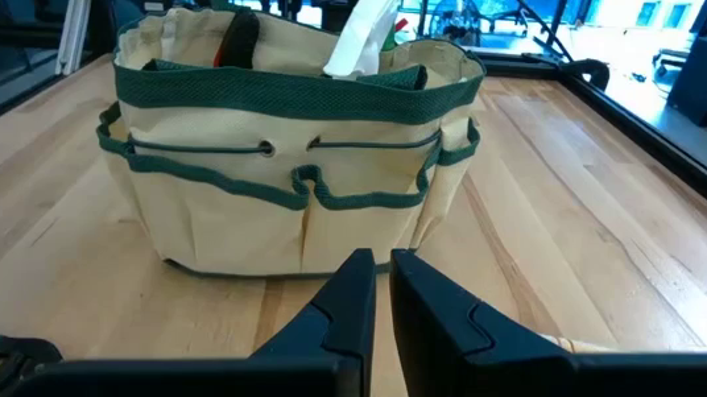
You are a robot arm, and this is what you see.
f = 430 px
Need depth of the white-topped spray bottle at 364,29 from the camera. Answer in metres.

about 0.207 metres

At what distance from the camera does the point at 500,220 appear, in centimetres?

about 35.8 centimetres

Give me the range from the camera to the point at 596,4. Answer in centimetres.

about 374.6 centimetres

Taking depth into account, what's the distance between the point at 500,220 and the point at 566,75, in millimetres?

about 438 millimetres

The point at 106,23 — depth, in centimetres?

about 63.1 centimetres

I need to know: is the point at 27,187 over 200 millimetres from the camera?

yes

